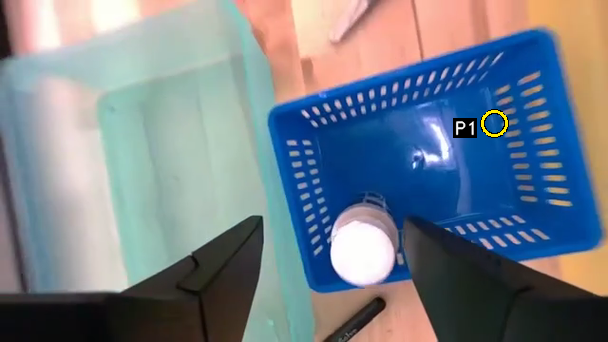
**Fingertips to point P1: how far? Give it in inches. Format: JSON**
{"answer_in": 6.2}

